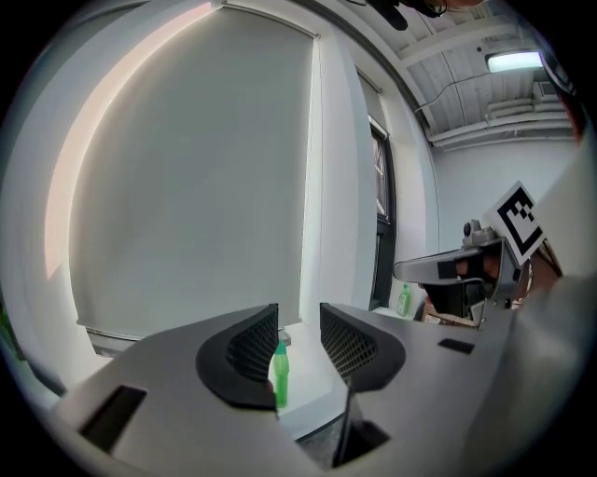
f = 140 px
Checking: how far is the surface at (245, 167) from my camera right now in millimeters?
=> ~372 mm
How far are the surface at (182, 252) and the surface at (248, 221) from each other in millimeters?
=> ~192 mm
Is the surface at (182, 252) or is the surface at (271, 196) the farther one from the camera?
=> the surface at (271, 196)
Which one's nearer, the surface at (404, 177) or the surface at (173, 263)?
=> the surface at (173, 263)
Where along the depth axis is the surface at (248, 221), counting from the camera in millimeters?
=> ~379 mm
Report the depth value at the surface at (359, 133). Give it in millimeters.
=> ~346 mm
